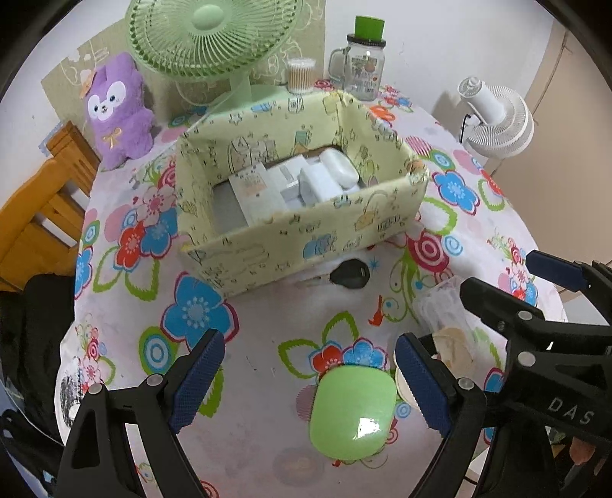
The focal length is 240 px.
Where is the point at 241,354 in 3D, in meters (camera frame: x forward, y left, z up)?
(0.200, 0.061, -0.080)

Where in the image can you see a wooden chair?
(38, 207)

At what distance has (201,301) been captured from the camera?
0.716 ft

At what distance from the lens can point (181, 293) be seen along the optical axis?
221 mm

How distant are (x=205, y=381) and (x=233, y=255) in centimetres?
8.6

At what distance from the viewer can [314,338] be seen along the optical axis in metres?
0.21

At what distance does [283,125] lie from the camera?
223 millimetres

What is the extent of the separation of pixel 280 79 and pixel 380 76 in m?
0.22

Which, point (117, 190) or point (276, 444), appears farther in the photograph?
point (117, 190)

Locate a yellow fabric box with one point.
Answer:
(306,238)

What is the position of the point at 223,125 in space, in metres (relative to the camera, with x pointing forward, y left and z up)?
(0.196, 0.086, 0.144)

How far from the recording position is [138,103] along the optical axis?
9.82 inches

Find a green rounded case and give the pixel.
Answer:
[352, 412]

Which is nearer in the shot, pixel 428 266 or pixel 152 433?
pixel 152 433

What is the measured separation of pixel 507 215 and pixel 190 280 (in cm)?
45.8

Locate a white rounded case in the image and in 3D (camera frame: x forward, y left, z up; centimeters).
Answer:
(339, 168), at (23.7, -3.3, 10.7)

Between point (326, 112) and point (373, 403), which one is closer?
point (373, 403)

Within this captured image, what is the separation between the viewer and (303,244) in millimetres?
174

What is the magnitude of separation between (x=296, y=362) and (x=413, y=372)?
131 mm

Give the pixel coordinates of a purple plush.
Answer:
(114, 111)

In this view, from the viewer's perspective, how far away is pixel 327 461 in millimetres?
160

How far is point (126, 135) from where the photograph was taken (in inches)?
10.42

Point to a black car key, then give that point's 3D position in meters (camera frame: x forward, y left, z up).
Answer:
(350, 274), at (0.226, -0.041, -0.007)
